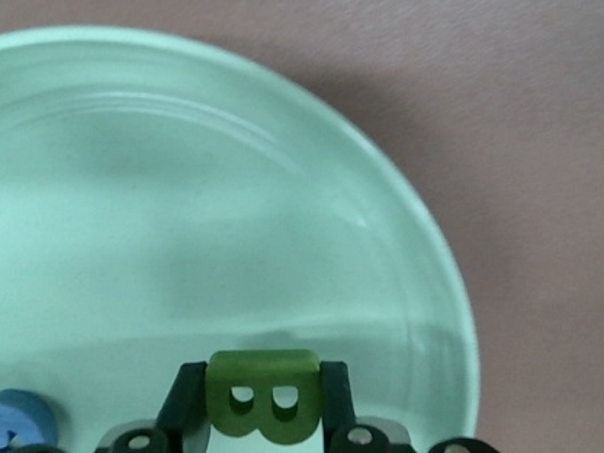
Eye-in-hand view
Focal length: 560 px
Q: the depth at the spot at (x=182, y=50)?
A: It's 0.128 m away.
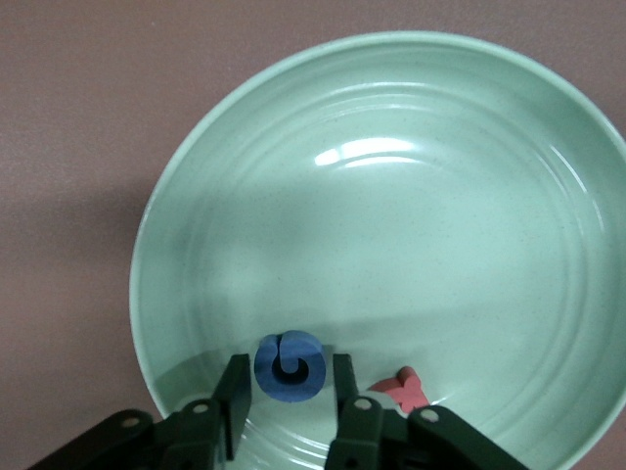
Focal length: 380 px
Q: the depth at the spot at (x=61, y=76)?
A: It's 0.146 m away.
